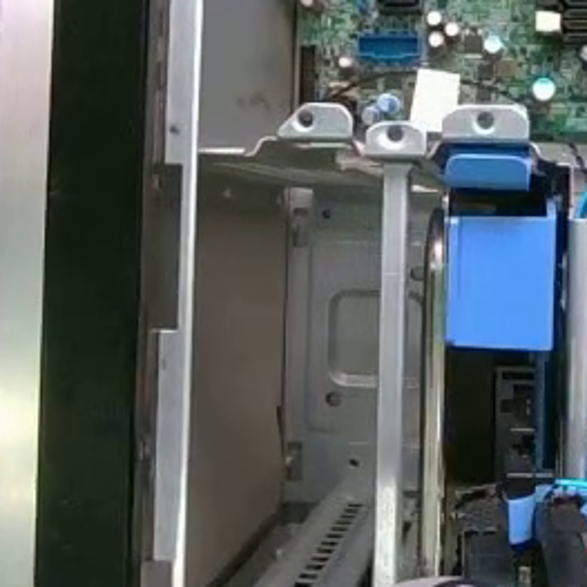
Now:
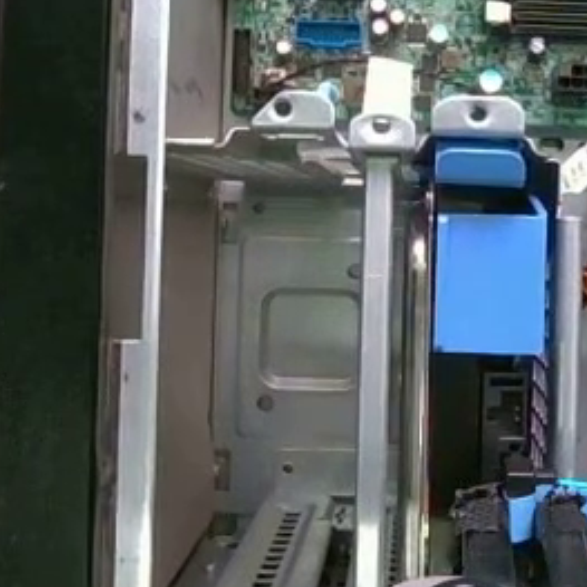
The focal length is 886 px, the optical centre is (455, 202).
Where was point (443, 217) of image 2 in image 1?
[454, 219]
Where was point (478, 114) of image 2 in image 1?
[485, 122]
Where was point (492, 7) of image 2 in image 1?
[541, 17]
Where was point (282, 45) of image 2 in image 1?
[344, 60]
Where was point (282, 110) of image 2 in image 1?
[305, 121]
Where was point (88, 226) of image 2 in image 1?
[128, 228]
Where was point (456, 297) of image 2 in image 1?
[468, 296]
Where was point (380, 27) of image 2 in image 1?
[436, 40]
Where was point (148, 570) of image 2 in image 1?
[183, 538]
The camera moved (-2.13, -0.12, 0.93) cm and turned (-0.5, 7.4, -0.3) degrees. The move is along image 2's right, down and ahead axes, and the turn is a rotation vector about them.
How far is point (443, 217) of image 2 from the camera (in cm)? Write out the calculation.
In image 1: (454, 219)
Lens distortion: small
With the camera's turn undone = (454, 219) rotated by (0.5, -7.4, 0.3) degrees = (339, 211)
Disparity in x = 339 − 443 = -104 px
Pixels from centre = 339 − 455 = -116 px
Depth = (focal length × move right − pixels from centre × move ahead) / disparity = (886 × (-2.13) − (-116) × 0.93) / (-104) = (-1887.18 − (-107.88)) / (-104) = -1779.3 / (-104) = 17.1 cm
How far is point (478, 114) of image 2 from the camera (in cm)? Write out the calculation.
In image 1: (485, 122)
Lens distortion: small
With the camera's turn undone = (485, 122) rotated by (0.5, -7.4, 0.3) degrees = (371, 114)
Disparity in x = 371 − 478 = -107 px
Pixels from centre = 371 − 455 = -84 px
Depth = (focal length × move right − pixels from centre × move ahead) / disparity = (886 × (-2.13) − (-84) × 0.93) / (-107) = (-1887.18 − (-78.12)) / (-107) = -1809.06 / (-107) = 16.9 cm
